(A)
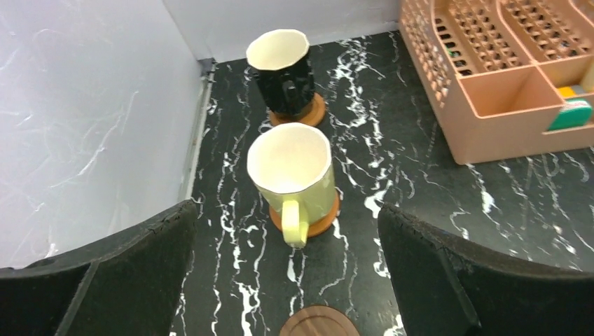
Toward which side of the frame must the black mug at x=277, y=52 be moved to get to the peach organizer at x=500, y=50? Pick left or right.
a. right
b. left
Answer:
a
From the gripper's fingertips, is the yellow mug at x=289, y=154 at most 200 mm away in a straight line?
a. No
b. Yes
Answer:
b
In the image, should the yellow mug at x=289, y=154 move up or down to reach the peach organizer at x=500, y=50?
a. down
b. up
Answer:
b
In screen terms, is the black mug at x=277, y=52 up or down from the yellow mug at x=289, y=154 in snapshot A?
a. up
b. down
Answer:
a
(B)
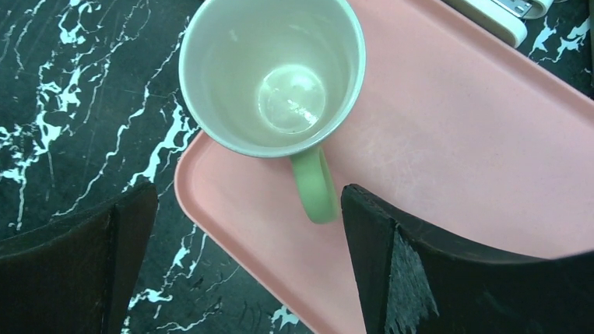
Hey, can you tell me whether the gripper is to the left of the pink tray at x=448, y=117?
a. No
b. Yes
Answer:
b
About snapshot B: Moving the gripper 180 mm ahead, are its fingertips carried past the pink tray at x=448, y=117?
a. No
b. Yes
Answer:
b
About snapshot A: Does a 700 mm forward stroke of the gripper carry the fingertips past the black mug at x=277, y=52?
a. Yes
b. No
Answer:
a
